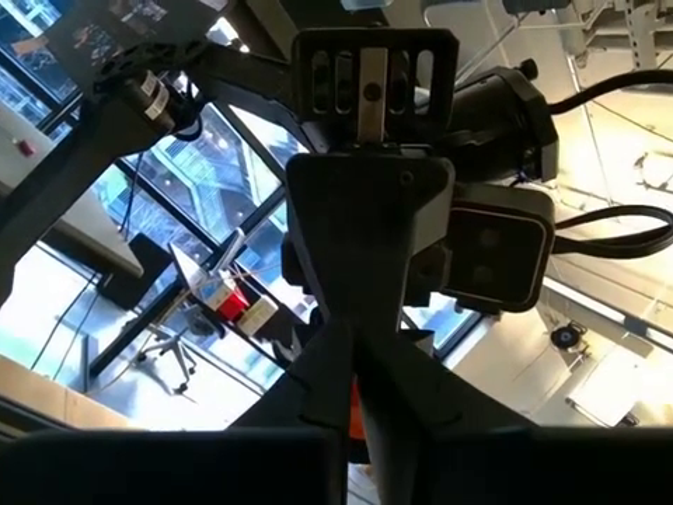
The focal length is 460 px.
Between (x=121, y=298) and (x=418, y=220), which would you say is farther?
(x=121, y=298)

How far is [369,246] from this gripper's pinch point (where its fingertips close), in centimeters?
4.2

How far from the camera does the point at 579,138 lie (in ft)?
10.157

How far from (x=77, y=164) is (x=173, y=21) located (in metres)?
0.585

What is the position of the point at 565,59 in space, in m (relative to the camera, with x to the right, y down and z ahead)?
(1.267, -1.069, 2.562)

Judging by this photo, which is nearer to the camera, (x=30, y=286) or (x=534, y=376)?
(x=30, y=286)

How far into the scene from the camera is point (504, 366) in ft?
16.425

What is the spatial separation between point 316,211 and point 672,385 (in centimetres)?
510.3

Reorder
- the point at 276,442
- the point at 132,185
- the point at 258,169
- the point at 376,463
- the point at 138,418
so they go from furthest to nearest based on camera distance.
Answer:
the point at 258,169 → the point at 132,185 → the point at 138,418 → the point at 376,463 → the point at 276,442

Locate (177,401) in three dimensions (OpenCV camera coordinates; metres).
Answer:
(-1.103, 1.033, 3.083)

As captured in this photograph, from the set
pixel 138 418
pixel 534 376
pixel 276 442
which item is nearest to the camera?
pixel 276 442

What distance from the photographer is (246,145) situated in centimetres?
365.3

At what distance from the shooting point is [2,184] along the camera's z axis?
2.284ft

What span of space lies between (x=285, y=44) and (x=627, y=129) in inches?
85.99

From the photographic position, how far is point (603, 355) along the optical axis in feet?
15.607

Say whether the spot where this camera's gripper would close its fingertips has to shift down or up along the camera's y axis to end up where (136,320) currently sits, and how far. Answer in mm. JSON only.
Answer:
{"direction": "down", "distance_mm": 376}

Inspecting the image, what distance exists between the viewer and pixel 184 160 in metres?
3.483

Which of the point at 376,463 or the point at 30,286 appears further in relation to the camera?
the point at 30,286

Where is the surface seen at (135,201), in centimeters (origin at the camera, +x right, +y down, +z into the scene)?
(-154.9, -39.4, 341.5)

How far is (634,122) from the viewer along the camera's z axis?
2690 millimetres

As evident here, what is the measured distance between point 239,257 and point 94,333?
131.7cm

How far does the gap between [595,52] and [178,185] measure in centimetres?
286.1

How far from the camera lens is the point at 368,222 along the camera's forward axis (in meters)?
0.153

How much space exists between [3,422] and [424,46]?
0.626 meters

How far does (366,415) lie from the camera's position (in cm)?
9.0

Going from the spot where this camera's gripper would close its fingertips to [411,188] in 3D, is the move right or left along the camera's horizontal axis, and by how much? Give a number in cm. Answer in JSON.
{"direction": "right", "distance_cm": 2.0}

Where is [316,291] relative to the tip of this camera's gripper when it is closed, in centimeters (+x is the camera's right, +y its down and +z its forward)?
(-1.2, -0.7, 2.9)
